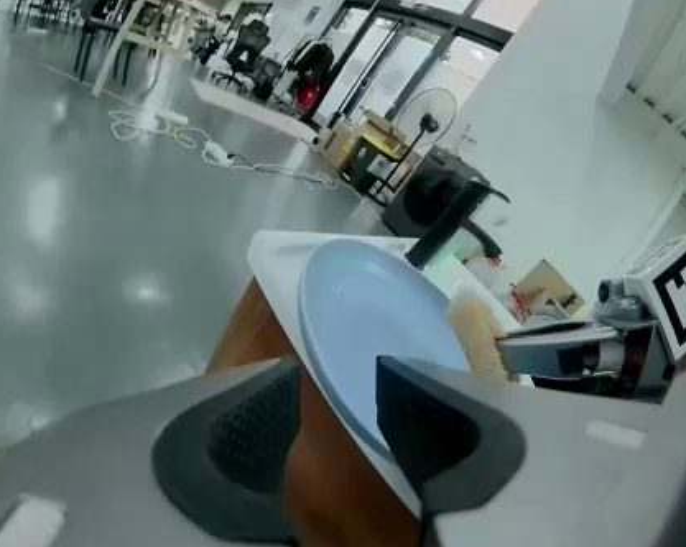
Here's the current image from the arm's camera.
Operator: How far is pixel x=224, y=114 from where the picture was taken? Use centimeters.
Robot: 184.2 cm
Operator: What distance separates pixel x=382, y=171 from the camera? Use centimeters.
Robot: 248.9 cm
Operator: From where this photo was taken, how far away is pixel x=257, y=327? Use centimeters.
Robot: 23.6 cm
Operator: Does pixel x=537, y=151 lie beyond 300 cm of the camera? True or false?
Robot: false
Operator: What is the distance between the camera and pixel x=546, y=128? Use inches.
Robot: 71.8 in
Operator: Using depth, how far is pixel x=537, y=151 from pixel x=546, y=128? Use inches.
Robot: 10.7 in
